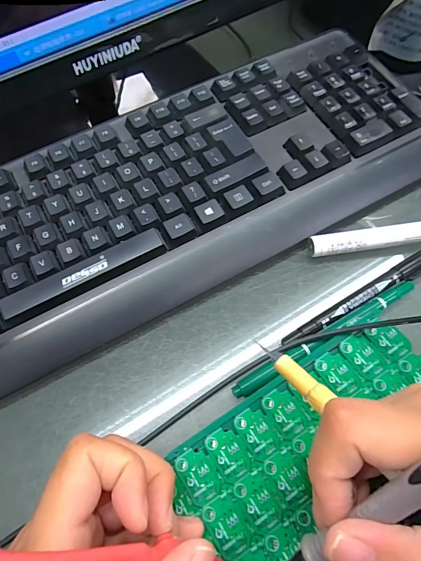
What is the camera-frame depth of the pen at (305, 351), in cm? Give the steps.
Edge pixels: (233, 394), (414, 284)
Actual size across the view ≈ 13.2 cm
Size in pixels = √((414 - 233)² + (394 - 284)²) = 212 px
Focal length ≈ 350 px
Depth = focal length × actual size / size in pixels = 350 × 13.2 / 212 = 21.8 cm
